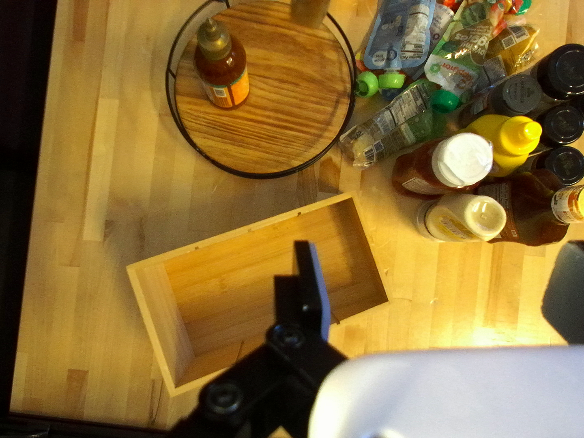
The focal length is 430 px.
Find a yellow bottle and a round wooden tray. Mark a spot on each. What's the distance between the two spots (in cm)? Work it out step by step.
Yellow bottle: at (513, 133), depth ≈ 43.1 cm
Round wooden tray: at (264, 139), depth ≈ 55.1 cm
Offset across the image ≈ 25.3 cm
Depth offset = 55.1 - 43.1 = 12.0 cm
Straight-line distance = sqrt(offset across the image^2 + depth offset^2) = sqrt(25.3^2 + 12.0^2) = 28.0 cm
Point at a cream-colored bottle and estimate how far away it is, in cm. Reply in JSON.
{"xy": [464, 218], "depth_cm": 43.6}
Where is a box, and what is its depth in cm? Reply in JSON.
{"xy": [205, 283], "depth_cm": 56.2}
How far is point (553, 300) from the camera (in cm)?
14.8
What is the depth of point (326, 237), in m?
0.562
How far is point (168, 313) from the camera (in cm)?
51.1
